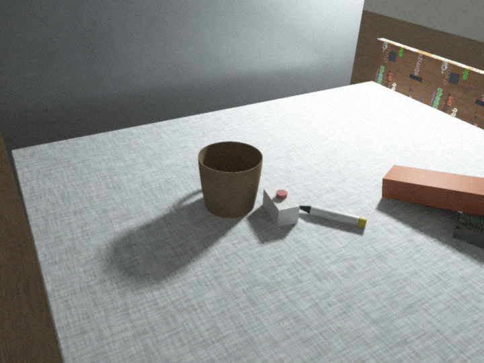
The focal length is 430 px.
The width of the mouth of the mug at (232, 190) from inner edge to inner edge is 0.096 meters.
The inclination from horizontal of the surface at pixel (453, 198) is 90 degrees.
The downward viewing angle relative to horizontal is 32 degrees.
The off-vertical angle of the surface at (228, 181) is 4 degrees.
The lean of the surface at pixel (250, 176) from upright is 3 degrees.
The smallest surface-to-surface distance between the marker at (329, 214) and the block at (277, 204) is 0.007 meters.
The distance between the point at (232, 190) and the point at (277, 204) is 0.073 meters.
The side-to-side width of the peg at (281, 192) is 0.017 meters.
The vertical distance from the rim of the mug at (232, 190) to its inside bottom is 0.081 meters.
